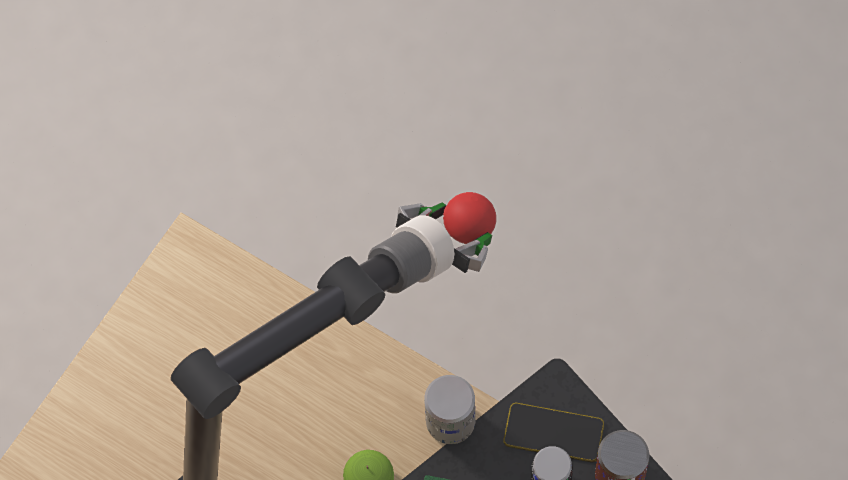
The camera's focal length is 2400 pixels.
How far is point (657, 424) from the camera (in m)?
4.364
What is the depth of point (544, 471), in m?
3.457
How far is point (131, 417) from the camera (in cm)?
361.2
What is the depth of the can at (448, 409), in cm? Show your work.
Actual size ≈ 7.1 cm
Opposite edges: (425, 409), (474, 409)
Size in the image = 474 − 425 = 49 px
Depth = focal length × actual size ÷ size in the image = 2400 × 7.1 ÷ 49 = 347.8 cm
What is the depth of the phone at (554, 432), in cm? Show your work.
Actual size ≈ 14.1 cm
Opposite edges: (507, 423), (600, 441)
Size in the image = √((600 − 507)² + (441 − 423)²) = 95 px
Depth = focal length × actual size ÷ size in the image = 2400 × 14.1 ÷ 95 = 356.2 cm
